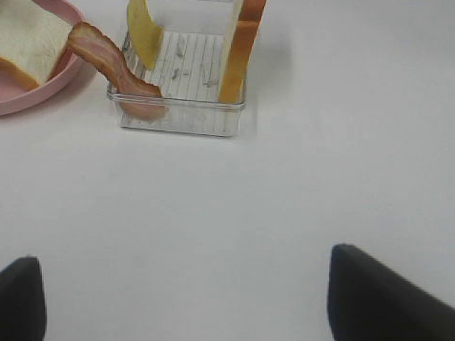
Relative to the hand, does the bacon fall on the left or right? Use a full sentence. To reach the bacon, the hand has to go left.
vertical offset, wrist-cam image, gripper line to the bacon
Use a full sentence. To line the gripper up with the bacon in its own frame, it must move 1.5 cm up.
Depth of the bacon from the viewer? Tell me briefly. From the lens, the bacon is about 44.7 cm away.
